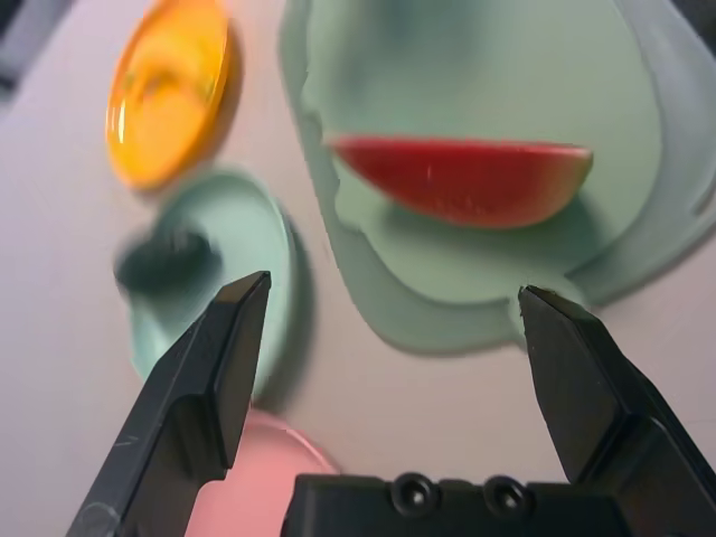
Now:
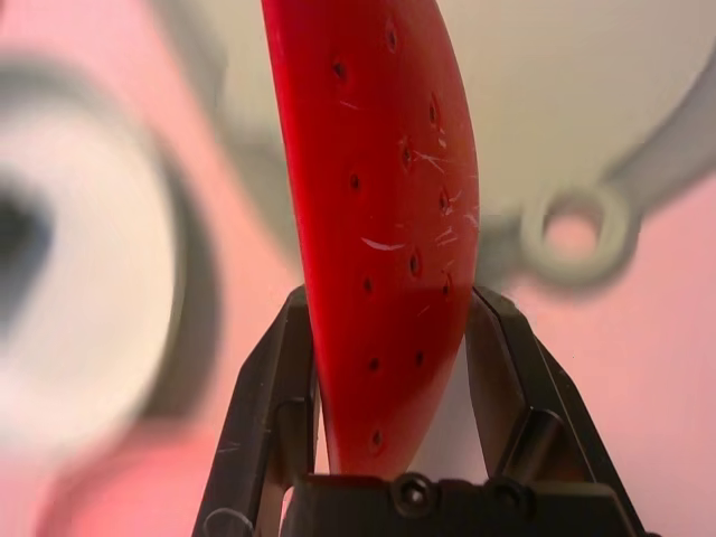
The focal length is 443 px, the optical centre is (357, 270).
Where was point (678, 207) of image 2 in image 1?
[634, 302]
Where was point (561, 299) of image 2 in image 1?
hidden
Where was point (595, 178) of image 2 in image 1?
[573, 272]
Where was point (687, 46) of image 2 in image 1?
[648, 187]
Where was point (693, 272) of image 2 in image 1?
[639, 352]
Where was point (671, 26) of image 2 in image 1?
[638, 173]
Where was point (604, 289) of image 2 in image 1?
hidden
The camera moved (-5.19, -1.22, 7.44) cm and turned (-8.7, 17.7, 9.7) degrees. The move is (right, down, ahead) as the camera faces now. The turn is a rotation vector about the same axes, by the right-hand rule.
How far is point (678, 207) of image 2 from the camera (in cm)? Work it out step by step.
Same point in image 1: (634, 302)
Lens distortion: small
Corrected for the turn = (634, 302) rotated by (8.7, -17.7, -9.7) degrees = (468, 204)
Parallax in x = 468 − 678 = -210 px
Pixels from centre = 468 − 357 = 111 px
Depth = (focal length × move right − pixels from centre × move ahead) ÷ parallax = (443 × (-5.19) − 111 × 7.44) ÷ (-210) = (-2299.17 − 825.84) ÷ (-210) = -3125.01 ÷ (-210) = 14.9 cm
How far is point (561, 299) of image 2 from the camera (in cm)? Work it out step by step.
Same point in image 1: hidden, so can't triangulate
Estimated depth ≈ 16.1 cm
